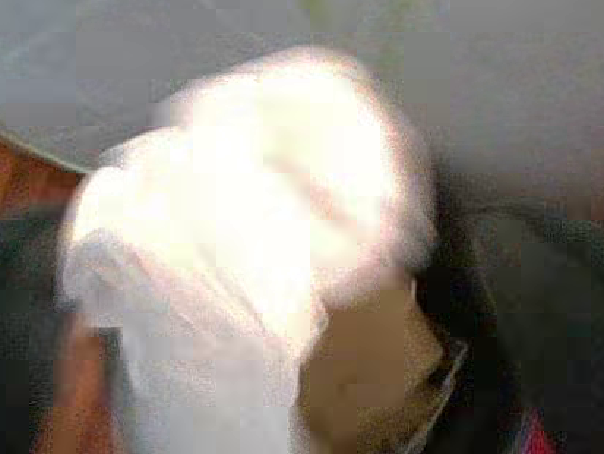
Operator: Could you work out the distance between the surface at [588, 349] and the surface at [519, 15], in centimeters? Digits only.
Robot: 25.4
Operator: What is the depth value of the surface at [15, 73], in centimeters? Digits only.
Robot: 48.9
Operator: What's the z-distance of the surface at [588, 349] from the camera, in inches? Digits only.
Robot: 3.0
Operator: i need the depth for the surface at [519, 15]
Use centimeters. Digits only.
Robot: 29.0
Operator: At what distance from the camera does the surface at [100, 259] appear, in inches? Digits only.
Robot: 3.7
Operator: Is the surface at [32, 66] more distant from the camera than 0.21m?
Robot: yes
